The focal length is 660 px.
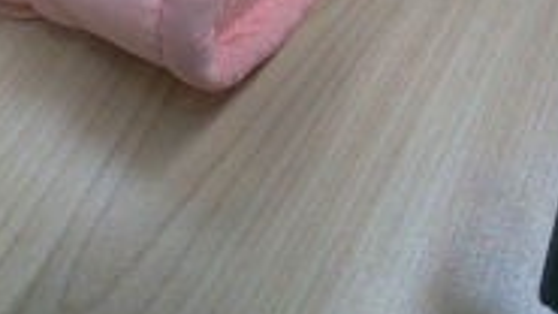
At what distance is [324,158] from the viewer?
0.123 meters

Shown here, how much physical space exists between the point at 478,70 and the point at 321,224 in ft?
0.153

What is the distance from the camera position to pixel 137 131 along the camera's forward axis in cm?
12.3

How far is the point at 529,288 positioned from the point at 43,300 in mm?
79

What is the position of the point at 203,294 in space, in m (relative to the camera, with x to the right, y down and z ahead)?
(-0.013, 0.023, 0.108)

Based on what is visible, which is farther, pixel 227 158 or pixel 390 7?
pixel 390 7

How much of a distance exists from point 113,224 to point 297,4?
5.8cm

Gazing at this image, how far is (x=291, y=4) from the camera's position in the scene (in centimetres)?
13.2

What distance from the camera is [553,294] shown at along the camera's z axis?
0.106 m

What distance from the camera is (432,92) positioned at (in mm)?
132

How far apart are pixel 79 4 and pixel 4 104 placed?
3.0cm

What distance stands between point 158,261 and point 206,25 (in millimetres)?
40

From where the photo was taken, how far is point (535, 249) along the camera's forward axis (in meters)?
0.116

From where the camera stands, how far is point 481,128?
0.421ft

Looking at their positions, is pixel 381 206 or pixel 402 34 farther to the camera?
pixel 402 34

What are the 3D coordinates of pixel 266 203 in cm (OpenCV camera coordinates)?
(-0.2, 0.8, 11.7)

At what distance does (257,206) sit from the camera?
117mm

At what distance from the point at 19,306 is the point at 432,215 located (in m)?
0.072

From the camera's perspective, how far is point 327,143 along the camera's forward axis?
0.124 m

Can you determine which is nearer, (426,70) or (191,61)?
(191,61)

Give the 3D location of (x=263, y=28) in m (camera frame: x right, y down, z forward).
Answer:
(-0.003, -0.024, 0.125)
